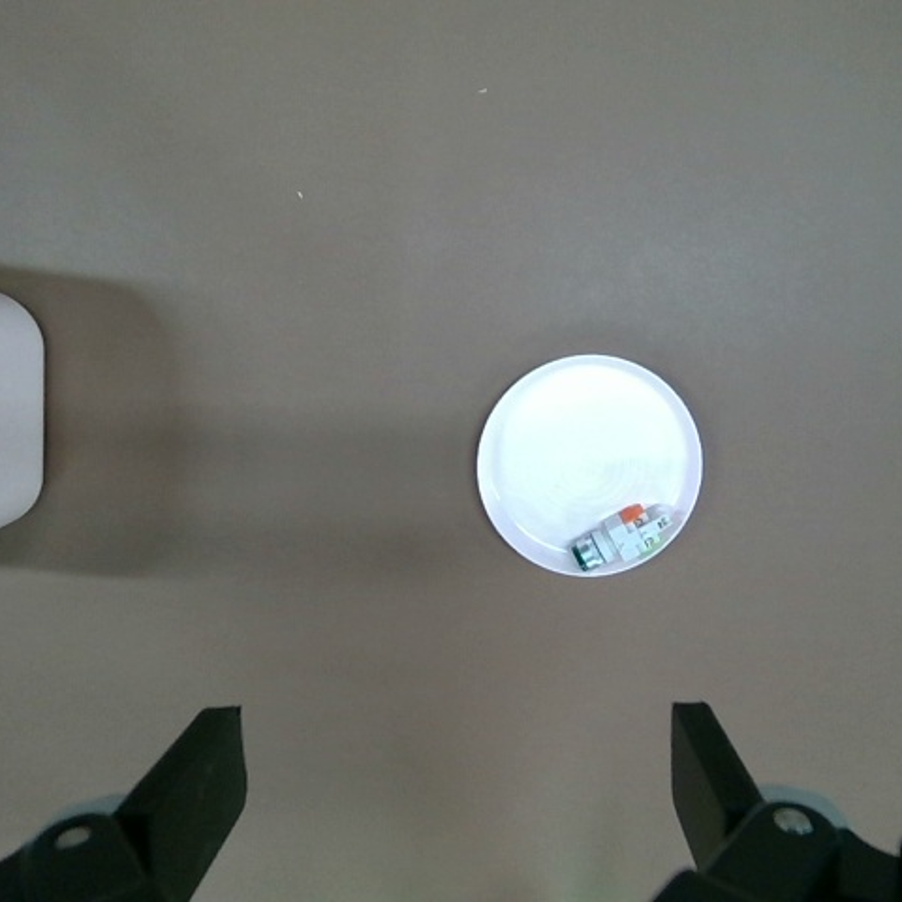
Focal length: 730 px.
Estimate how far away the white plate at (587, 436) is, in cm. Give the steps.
True span ≈ 18.4 cm
Edges: (478, 466), (701, 466)
Span in pixels = 701 − 478 = 223 px
Distance from the camera = focal length × true span / span in pixels = 730 × 18.4 / 223 = 60.2 cm
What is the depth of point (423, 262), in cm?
59.1
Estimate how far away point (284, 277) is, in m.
0.596
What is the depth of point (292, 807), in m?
0.672
